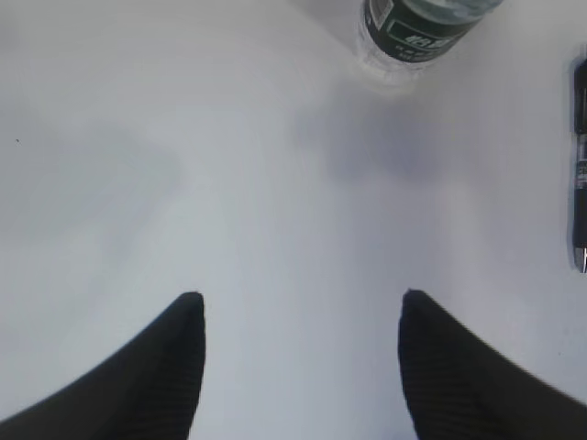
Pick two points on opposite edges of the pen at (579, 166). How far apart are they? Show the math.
Physical size ≈ 12.7 cm
Opposite edges: (579, 65), (579, 269)
Size in the image = 269 − 65 = 204 px
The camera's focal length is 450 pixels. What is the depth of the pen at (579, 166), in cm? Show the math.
Depth = focal length × physical size / size in the image = 450 × 12.7 / 204 = 28.0 cm
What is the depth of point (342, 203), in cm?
27.5
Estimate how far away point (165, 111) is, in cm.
26.9
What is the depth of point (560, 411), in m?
0.068
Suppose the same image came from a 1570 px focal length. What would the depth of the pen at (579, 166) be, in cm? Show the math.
Depth = focal length × physical size / size in the image = 1570 × 12.7 / 204 = 97.7 cm
